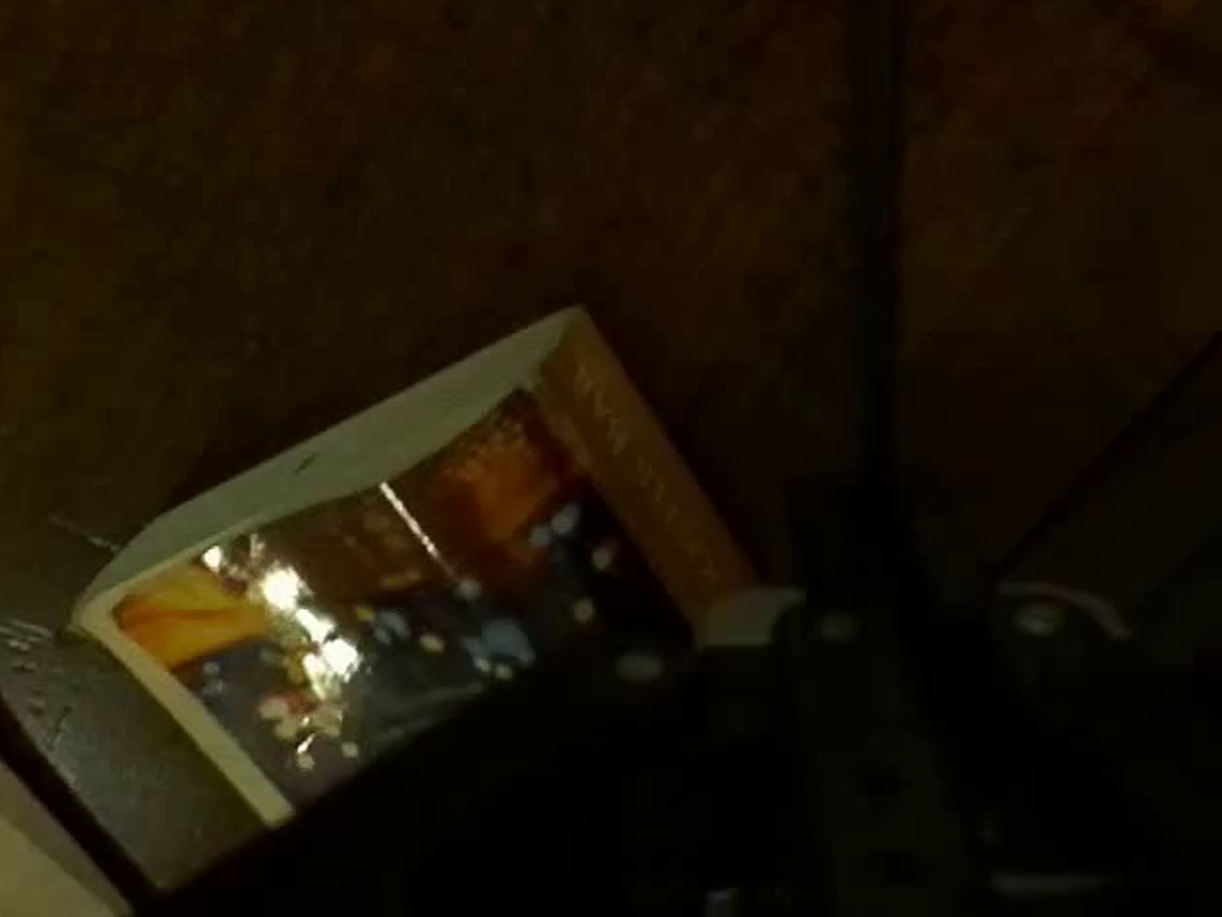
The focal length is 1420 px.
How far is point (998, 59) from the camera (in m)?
0.220
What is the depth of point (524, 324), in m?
0.255
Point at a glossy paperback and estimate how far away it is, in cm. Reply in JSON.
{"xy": [420, 581], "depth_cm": 23.5}
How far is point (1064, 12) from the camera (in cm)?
21.5
